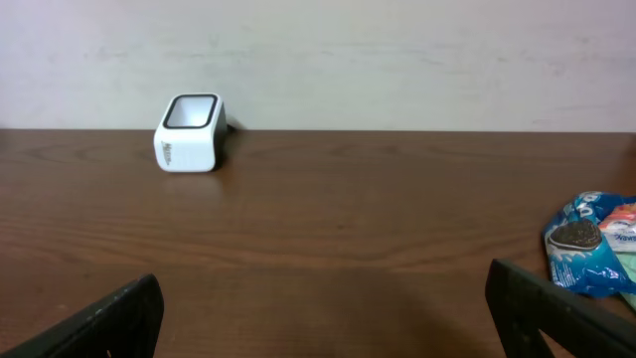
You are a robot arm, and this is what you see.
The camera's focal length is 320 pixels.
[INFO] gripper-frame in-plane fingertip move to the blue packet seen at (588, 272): right 0.237 m / down 0.120 m
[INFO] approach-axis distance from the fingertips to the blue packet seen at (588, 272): 0.148 m
